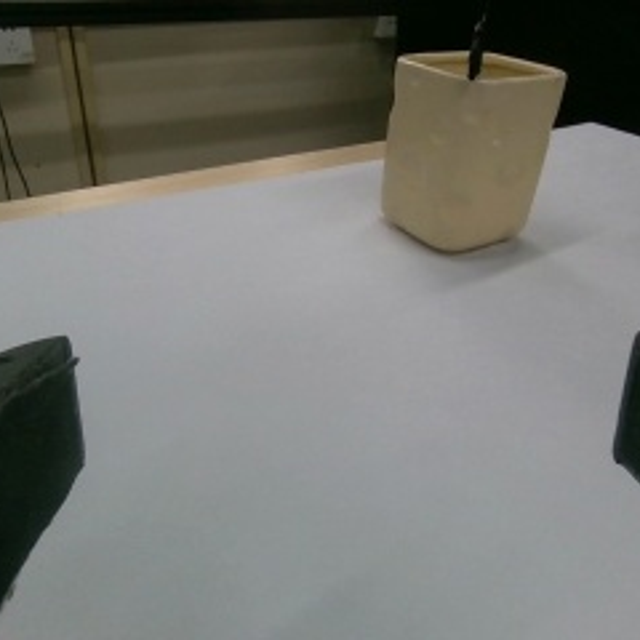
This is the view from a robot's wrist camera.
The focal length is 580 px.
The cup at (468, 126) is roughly 4 inches across.
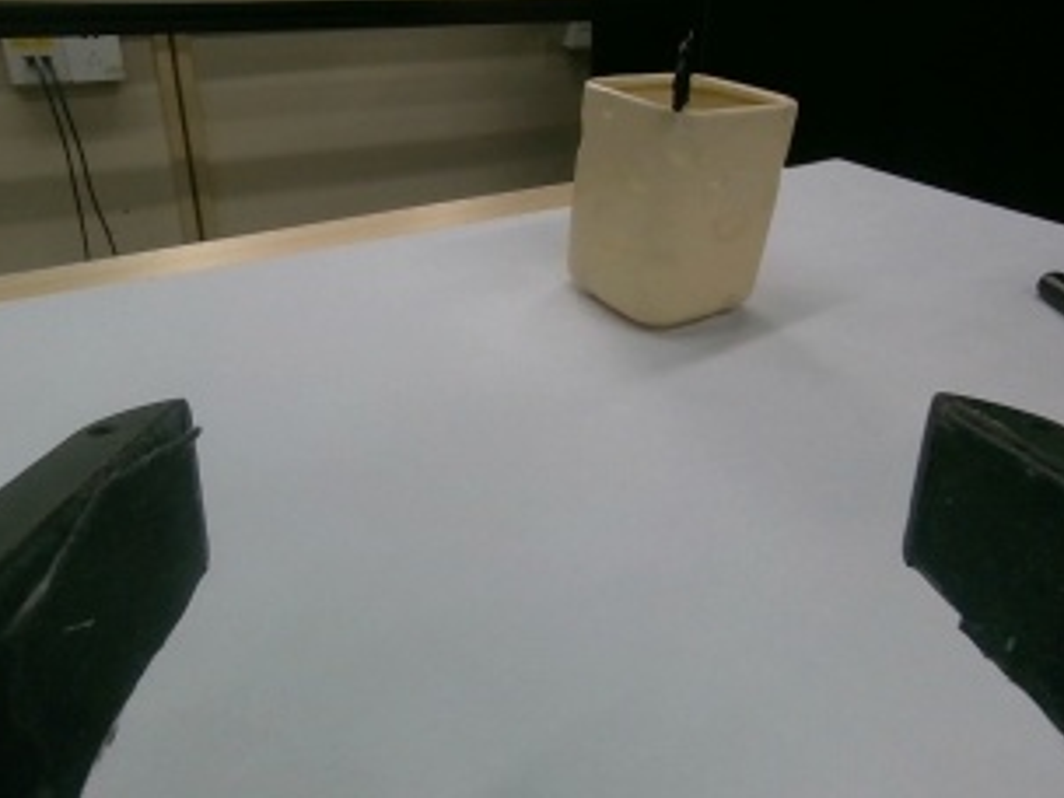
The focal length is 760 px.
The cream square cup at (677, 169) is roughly 4 inches across.
